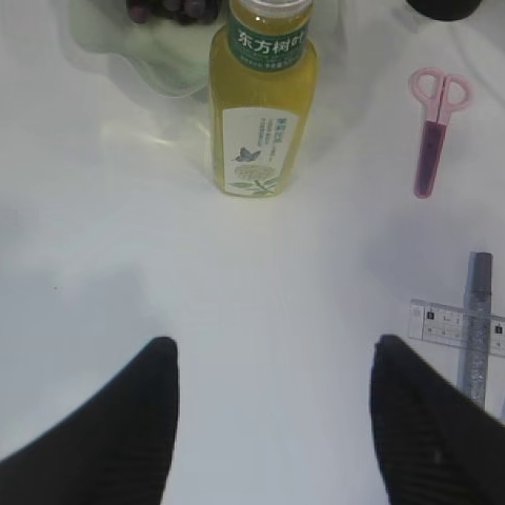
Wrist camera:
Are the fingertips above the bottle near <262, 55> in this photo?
No.
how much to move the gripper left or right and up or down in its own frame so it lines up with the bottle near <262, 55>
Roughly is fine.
Shift 1 cm left and 6 cm up.
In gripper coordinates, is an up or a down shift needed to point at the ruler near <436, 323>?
Go down.
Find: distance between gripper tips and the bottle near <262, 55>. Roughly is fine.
The gap is 19 cm.
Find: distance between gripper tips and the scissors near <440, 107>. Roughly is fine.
The gap is 38 cm.
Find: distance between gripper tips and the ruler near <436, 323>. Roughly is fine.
The gap is 29 cm.
